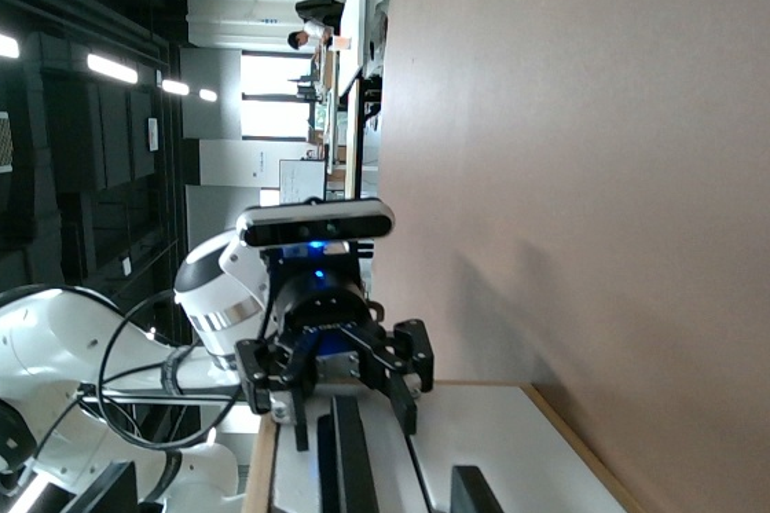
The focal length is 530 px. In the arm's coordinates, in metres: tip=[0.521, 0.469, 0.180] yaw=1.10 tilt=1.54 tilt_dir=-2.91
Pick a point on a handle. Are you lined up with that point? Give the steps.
Handle: pixel (351, 498)
Spot straight below the gripper: right of the image
Offset right in the image ≈ -0.057 m
Offset up in the image ≈ 0.015 m
Image right, in the arm's axes = (cos(yaw), sin(yaw)) = (cos(1.10), sin(1.10)) = (0.454, 0.891)
Image up, in the arm's axes = (-sin(yaw), cos(yaw)) = (-0.891, 0.454)
Move = offset right · image right + offset up · image up = -0.057 · (0.454, 0.891) + 0.015 · (-0.891, 0.454) = (-0.039, -0.044) m
New position = tip + move = (0.521, 0.469) + (-0.039, -0.044) = (0.482, 0.425) m
Distance to move = √((-0.039)² + (-0.044)²) = 0.059 m
Lined up (within 0.02 m)? 0.059 ≥ 0.02, so no
